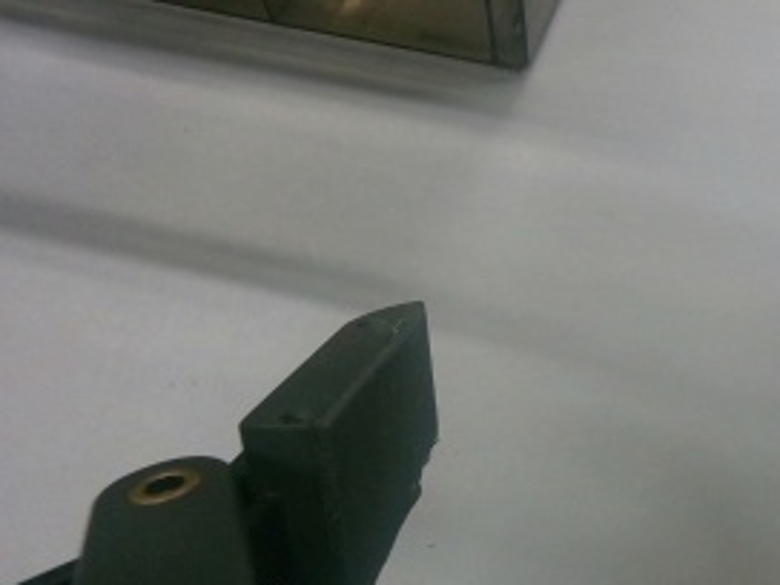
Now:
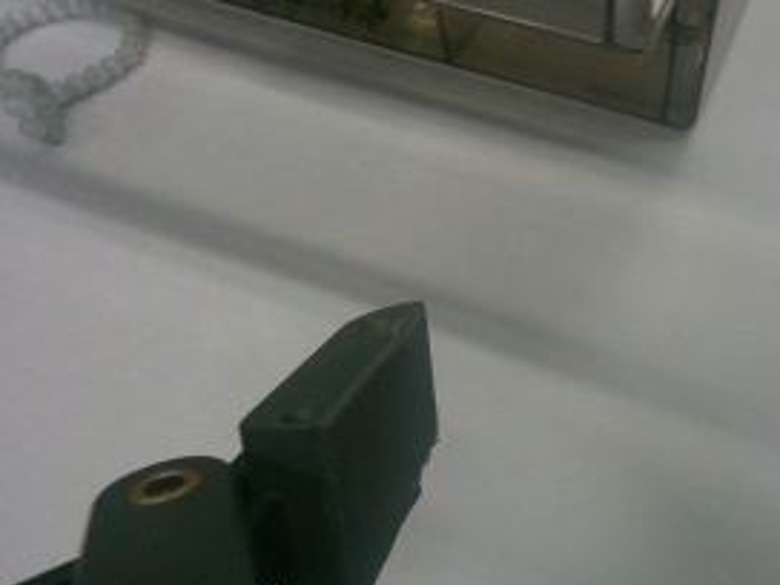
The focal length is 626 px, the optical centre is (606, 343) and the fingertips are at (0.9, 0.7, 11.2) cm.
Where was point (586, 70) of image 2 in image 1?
[417, 18]
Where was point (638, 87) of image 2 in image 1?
[464, 30]
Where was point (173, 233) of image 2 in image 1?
out of view
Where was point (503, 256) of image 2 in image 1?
[338, 212]
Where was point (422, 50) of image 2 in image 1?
[244, 11]
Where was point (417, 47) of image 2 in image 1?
[238, 8]
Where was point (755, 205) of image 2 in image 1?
[593, 138]
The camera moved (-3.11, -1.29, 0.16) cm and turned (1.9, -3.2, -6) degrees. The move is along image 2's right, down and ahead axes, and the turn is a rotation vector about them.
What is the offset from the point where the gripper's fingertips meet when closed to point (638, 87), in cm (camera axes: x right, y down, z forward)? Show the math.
Match in image 1: (464, 30)
Lens distortion: small
Corrected for the turn = (464, 30) rotated by (-1.9, 3.2, 6) degrees = (534, 47)
Shift in x = 534 − 638 = -104 px
Pixels from centre = 534 − 606 = -72 px
Depth = (focal length × move right − pixels from centre × move ahead) ÷ shift = (626 × (-3.11) − (-72) × 0.16) ÷ (-104) = (-1946.86 − (-11.52)) ÷ (-104) = -1935.34 ÷ (-104) = 18.6 cm
Right of the camera = (x − centre x) × depth ÷ focal length = (638 − 606) × 18.6 ÷ 626 = 1.0 cm
Down from the camera = (y − centre y) × depth ÷ focal length = (87 − 343) × 18.6 ÷ 626 = -7.6 cm
From the fingertips = (right, down, depth) − fingertips = (1.0, -7.6, 18.6) − (0.9, 0.7, 11.2) = (0.1, -8.3, 7.4) cm
Would the fingertips close on that exact spot? no
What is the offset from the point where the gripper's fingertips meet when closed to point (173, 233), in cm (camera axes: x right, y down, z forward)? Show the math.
Match in image 1: out of view, so can't triangulate
Depth ≈ 16.9 cm
Right of the camera = (x − centre x) × depth ÷ focal length = (173 − 606) × 16.9 ÷ 626 = -11.7 cm
Down from the camera = (y − centre y) × depth ÷ focal length = (233 − 343) × 16.9 ÷ 626 = -3.0 cm
From the fingertips = (right, down, depth) − fingertips = (-11.7, -3.0, 16.9) − (0.9, 0.7, 11.2) = (-12.6, -3.7, 5.7) cm
Would the fingertips close on that exact spot? no
